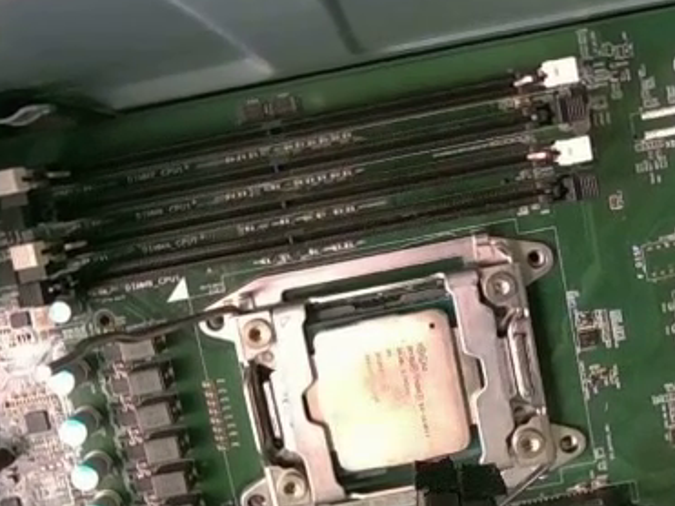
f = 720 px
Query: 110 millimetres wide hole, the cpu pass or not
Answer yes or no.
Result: Yes.
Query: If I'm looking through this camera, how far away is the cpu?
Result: 202 millimetres.
